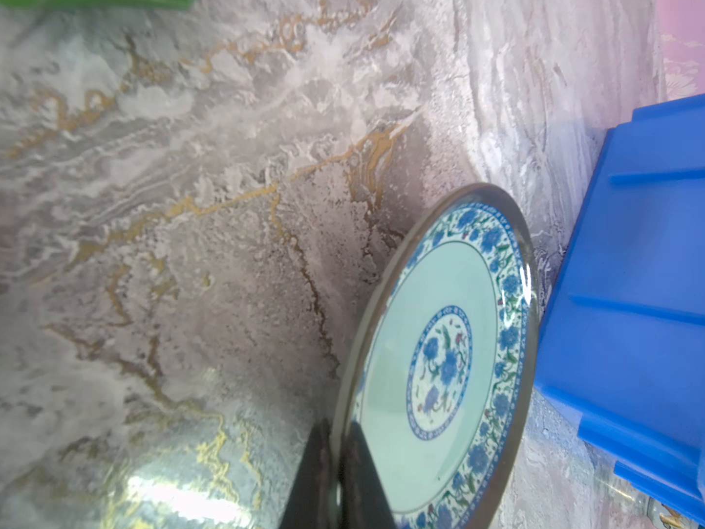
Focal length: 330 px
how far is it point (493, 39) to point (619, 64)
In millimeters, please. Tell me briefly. 197 millimeters or so.
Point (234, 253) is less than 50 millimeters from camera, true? No.
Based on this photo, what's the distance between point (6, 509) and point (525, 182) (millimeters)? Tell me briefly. Best guess: 250 millimeters.
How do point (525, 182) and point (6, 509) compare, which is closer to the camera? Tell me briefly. That would be point (6, 509).
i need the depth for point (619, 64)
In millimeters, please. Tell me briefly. Approximately 283 millimeters.
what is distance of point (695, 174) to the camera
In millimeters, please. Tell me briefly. It's roughly 213 millimeters from the lens.
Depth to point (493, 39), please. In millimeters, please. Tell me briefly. The depth is 169 millimeters.
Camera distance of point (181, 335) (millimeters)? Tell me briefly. About 94 millimeters.
